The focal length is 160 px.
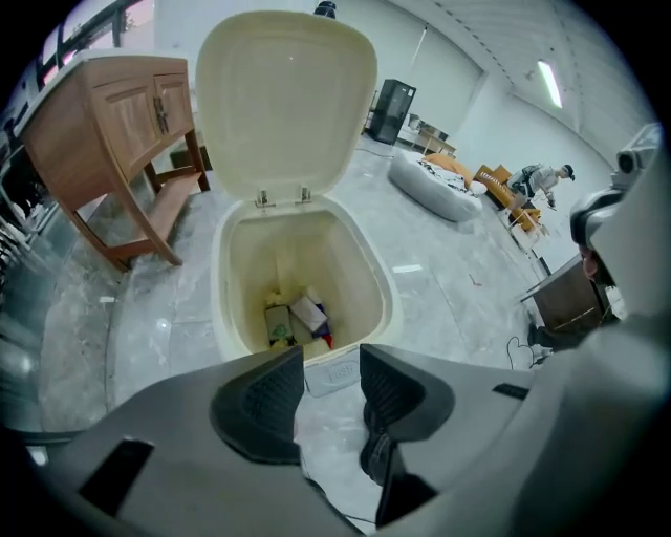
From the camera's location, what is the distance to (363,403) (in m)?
0.41

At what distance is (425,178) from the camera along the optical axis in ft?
3.35

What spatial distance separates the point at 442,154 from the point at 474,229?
862mm

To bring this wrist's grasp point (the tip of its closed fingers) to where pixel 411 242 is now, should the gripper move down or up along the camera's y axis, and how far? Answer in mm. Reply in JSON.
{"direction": "up", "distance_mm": 213}

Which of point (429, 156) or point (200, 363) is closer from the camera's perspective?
point (200, 363)

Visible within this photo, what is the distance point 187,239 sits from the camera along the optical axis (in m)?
0.58

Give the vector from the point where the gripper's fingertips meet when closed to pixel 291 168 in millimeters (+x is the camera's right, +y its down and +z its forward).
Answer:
(-65, -196, 87)

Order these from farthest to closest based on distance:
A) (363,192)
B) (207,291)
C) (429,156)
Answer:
(429,156), (363,192), (207,291)

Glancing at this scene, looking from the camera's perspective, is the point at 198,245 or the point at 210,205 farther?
the point at 210,205

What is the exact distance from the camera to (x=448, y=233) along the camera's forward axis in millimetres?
1052

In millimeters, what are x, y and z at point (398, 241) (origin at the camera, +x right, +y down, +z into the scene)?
(374, -158, 847)

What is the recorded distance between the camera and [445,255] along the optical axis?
2.930 feet

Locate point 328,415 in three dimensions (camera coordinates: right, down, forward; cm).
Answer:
(-1.2, 44.2, 37.7)

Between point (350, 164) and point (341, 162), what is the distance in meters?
1.38

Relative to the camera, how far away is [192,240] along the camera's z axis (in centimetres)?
58.5

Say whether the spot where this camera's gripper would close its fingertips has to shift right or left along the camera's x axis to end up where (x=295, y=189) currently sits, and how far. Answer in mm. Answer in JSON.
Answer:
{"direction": "left", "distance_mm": 65}

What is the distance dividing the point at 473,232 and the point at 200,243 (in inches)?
81.50

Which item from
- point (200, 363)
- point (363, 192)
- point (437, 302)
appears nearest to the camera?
point (200, 363)

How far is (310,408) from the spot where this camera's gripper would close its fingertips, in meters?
0.46

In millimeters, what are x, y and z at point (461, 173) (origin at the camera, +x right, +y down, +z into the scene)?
(1230, -918, 1121)

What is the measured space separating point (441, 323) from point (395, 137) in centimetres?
289.6

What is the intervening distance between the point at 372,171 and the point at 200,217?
55.14 inches

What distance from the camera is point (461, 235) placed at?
1101 mm

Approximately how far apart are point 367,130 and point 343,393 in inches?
137.66

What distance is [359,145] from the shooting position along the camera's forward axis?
5.686 ft

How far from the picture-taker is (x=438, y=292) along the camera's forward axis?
28.26 inches

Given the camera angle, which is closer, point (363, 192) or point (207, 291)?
point (207, 291)
